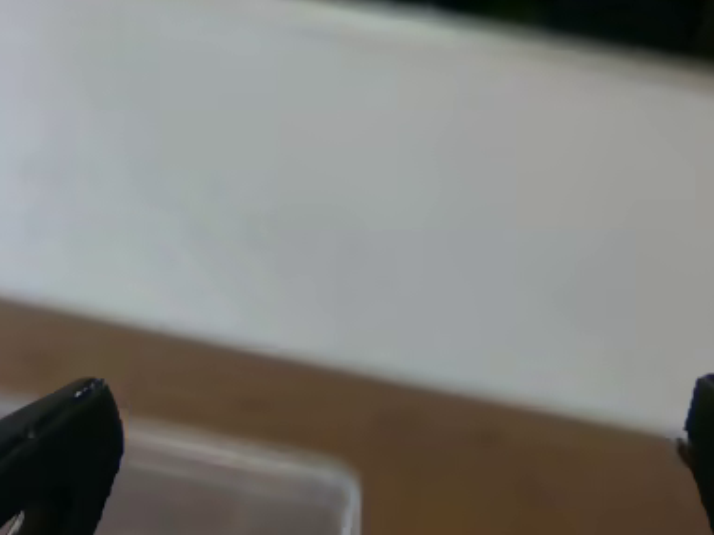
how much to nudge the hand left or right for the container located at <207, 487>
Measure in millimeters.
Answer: 102 millimeters left, approximately.
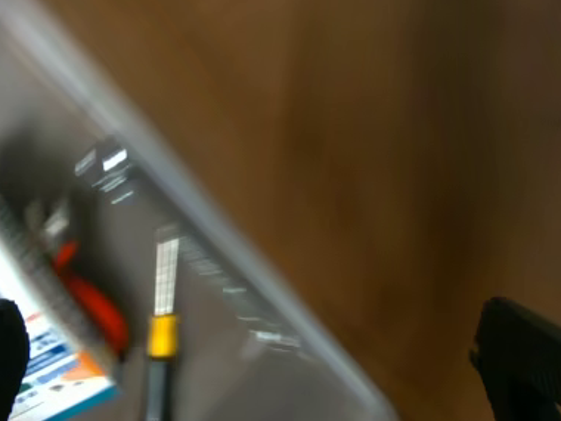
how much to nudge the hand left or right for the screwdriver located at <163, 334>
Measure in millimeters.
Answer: 52 millimeters left, approximately.
